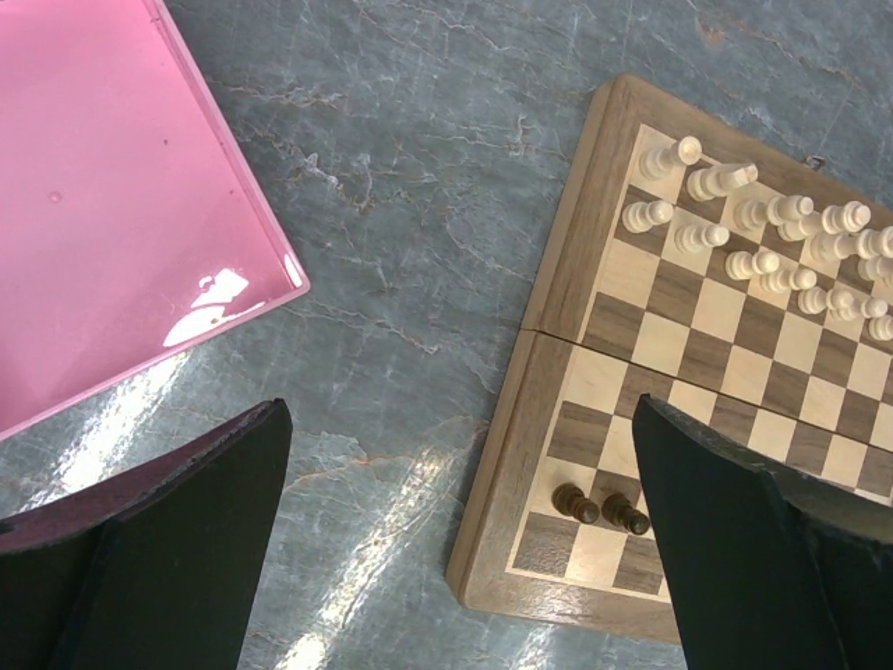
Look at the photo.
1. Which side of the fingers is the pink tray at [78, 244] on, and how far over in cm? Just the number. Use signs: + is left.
16.6
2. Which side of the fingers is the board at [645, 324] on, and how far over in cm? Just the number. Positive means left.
-9.6
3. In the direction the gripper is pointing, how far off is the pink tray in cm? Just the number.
11.5
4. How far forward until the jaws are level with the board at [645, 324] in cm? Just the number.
12.7
